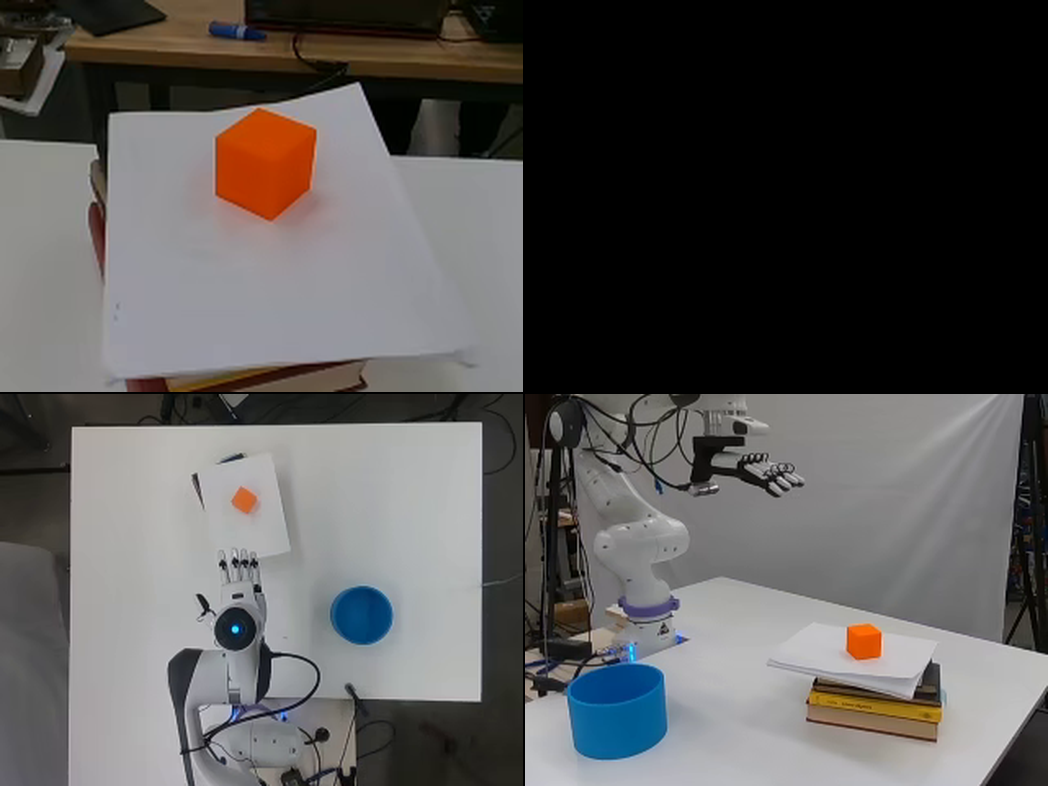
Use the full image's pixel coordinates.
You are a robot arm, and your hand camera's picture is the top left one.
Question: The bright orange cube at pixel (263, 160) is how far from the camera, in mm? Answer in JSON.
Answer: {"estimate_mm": 428}

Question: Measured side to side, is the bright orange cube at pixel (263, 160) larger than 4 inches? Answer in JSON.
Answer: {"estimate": false}

